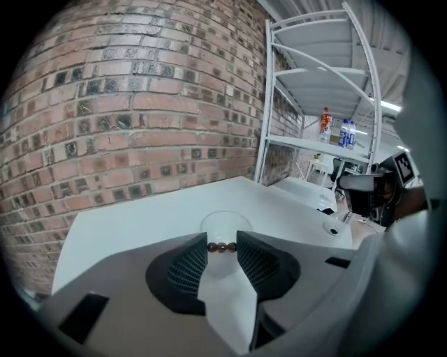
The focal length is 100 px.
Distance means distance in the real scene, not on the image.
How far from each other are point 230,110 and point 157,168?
41.5 centimetres

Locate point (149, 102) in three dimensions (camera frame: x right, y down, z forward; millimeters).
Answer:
(-241, -244, 256)

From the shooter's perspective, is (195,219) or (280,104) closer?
(195,219)

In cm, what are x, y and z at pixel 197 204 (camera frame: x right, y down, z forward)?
(-8.9, 9.6, 35.4)

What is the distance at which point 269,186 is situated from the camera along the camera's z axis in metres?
0.939

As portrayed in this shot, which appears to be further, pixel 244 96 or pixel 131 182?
pixel 244 96

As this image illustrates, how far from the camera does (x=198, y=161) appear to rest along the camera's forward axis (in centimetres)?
44.9

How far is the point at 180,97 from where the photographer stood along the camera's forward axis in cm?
31.2

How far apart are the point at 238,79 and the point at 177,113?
1.214ft

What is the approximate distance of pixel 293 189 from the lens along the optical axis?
899 mm

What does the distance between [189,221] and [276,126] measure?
89.4 centimetres

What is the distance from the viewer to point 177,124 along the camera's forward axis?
344mm

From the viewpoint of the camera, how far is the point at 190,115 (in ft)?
1.180

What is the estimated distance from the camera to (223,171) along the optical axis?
0.562m

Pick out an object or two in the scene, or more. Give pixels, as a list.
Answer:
- spoon (222,247)

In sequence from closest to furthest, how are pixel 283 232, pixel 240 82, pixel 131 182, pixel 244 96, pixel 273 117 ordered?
pixel 283 232 → pixel 131 182 → pixel 240 82 → pixel 244 96 → pixel 273 117

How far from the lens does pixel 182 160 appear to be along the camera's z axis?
0.401 metres

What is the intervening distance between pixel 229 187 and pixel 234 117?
353 mm
